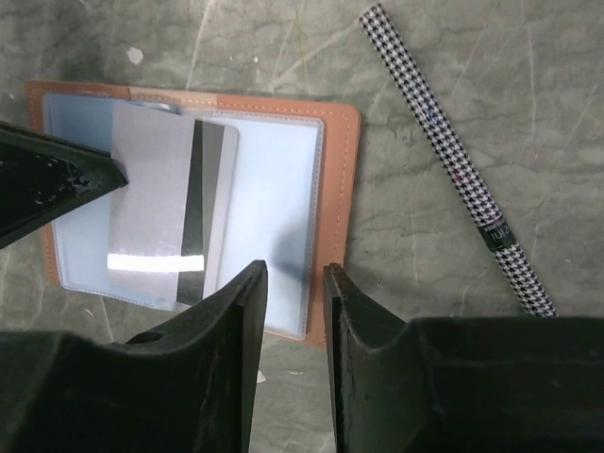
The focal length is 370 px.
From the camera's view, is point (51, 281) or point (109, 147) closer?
point (109, 147)

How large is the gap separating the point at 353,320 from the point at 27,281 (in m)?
0.218

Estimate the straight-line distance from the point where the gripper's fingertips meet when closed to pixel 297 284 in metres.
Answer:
0.018

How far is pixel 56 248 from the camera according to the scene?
197 millimetres

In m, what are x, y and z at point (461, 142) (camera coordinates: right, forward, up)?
(0.055, 0.132, 0.029)

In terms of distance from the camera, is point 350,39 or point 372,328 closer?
point 372,328

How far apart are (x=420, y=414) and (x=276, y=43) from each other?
0.139 metres

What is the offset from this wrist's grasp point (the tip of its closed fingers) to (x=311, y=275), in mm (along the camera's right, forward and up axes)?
(4, 12, -5)

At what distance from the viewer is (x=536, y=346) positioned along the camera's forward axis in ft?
0.106

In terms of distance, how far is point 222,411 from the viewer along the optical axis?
73mm

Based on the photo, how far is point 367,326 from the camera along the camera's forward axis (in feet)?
0.267

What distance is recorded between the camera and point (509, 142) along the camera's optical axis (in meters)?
0.128

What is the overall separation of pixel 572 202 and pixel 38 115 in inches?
9.13

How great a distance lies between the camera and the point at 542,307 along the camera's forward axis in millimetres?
132

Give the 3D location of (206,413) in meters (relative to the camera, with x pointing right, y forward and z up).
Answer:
(-0.018, 0.064, -0.033)

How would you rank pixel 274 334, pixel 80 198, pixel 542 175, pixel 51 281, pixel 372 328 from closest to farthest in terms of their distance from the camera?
1. pixel 372 328
2. pixel 542 175
3. pixel 80 198
4. pixel 274 334
5. pixel 51 281

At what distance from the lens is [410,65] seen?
0.401ft

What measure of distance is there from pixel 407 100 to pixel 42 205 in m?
0.142

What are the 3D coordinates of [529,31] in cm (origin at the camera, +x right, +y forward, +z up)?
(7.1, 11.8, 6.2)

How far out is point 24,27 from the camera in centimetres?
16.7

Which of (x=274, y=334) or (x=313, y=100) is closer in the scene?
(x=313, y=100)

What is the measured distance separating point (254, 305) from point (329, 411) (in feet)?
0.329

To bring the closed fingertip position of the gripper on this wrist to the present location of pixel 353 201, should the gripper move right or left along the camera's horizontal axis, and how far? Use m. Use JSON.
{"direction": "right", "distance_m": 0.021}

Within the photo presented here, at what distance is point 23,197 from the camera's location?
0.452ft

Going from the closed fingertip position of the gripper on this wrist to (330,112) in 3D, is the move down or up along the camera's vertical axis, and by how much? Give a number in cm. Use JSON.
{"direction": "up", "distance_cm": 5.9}

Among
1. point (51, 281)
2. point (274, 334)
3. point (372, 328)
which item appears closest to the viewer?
point (372, 328)

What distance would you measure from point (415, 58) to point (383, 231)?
0.064m
